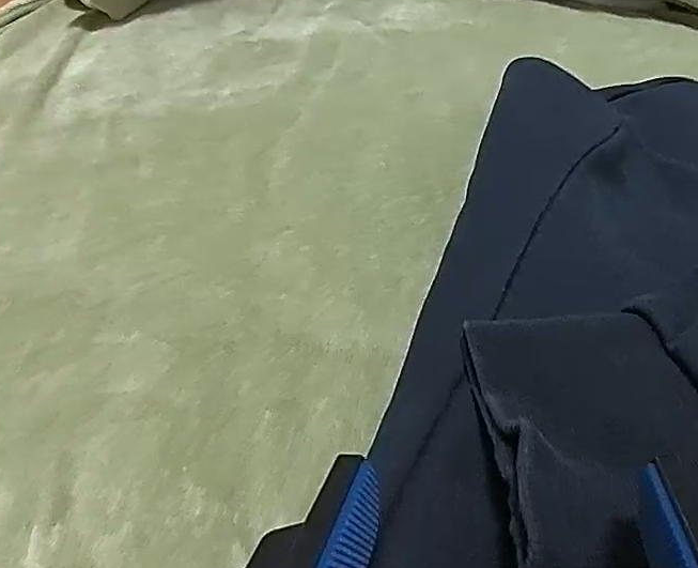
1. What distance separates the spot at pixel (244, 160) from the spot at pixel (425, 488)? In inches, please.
8.3 in
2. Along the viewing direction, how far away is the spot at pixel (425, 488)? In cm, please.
16.6 cm
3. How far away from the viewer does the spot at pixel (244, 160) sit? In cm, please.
32.7 cm
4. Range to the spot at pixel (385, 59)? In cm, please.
39.5 cm
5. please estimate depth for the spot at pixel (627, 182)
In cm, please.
26.0 cm
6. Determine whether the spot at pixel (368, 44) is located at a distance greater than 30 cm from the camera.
yes
